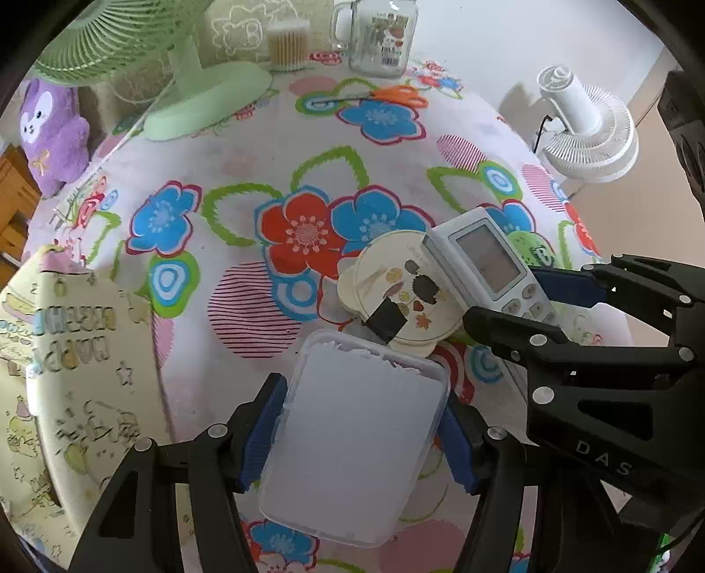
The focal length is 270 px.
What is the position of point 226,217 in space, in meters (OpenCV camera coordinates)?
(-0.093, -0.065, 0.171)

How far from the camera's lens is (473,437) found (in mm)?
71

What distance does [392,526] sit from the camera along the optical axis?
8.1 centimetres

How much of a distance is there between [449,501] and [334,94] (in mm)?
373

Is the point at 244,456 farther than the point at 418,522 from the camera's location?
No

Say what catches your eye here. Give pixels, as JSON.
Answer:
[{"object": "pale yellow birthday bag", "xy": [74, 352]}, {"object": "white fan", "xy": [581, 128]}]

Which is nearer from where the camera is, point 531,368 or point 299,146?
point 531,368

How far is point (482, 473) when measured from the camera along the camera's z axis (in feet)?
0.199

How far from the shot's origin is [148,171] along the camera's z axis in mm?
184

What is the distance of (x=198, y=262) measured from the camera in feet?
0.523

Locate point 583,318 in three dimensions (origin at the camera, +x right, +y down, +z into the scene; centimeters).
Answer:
(19.4, 0.9, 16.9)

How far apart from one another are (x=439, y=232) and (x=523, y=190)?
0.160 meters

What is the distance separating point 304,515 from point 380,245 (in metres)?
0.148

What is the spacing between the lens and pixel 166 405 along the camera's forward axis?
0.431ft

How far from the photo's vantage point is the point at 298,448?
0.285ft

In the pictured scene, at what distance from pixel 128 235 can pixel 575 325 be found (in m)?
0.378

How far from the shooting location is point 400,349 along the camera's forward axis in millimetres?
145

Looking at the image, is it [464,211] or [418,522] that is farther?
[464,211]
